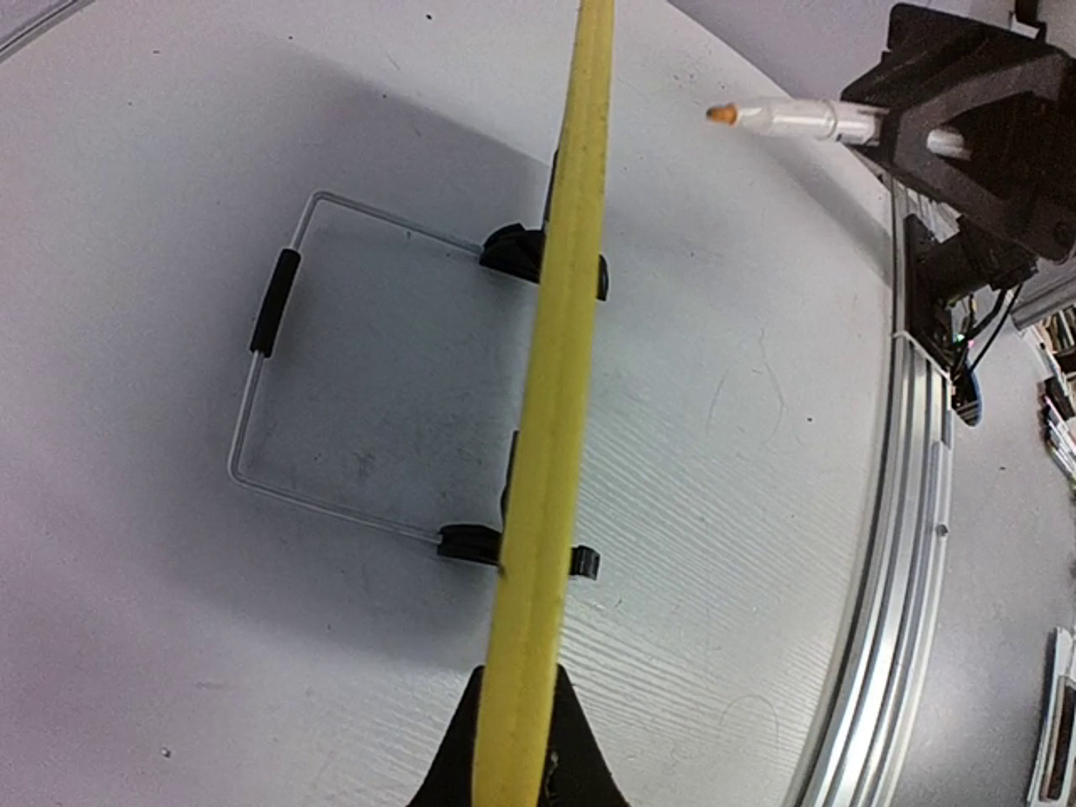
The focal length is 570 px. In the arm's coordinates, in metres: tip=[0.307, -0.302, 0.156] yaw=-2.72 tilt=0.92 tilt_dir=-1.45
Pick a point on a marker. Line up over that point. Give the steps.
Marker: at (853, 125)
Going straight down, the gripper lands at: (395, 648)
Gap right in the picture ≈ 0.062 m
Gap up in the picture ≈ 0.113 m
Picture right, in the arm's axes = (cos(yaw), sin(yaw)) = (cos(-2.72), sin(-2.72)) = (-0.912, -0.409)
Picture up, in the arm's axes = (-sin(yaw), cos(yaw)) = (0.409, -0.912)
Move = gap right * picture right + gap up * picture up = 0.062 * (-0.912, -0.409) + 0.113 * (0.409, -0.912) = (-0.010, -0.128) m
Target = tip + move = (0.307, -0.302) + (-0.010, -0.128) = (0.297, -0.430) m
Distance to move = sqrt((-0.010)^2 + (-0.128)^2) = 0.128 m
Lined up already (within 0.02 m)? 0.128 >= 0.02, so no
